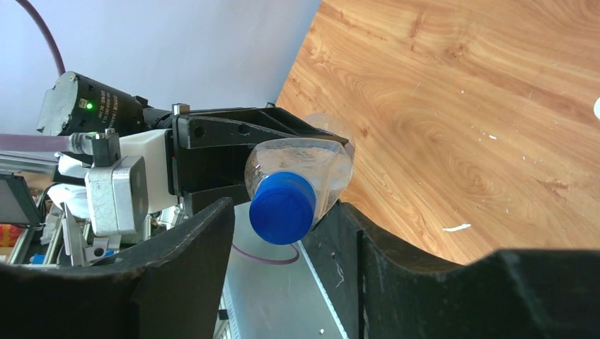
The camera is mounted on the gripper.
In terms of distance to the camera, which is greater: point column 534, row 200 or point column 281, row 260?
point column 281, row 260
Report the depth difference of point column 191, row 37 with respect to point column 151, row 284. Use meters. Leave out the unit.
0.596
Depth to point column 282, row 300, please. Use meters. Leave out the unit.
0.610
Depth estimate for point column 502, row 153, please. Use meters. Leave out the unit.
0.312
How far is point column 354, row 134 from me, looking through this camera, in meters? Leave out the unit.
0.513
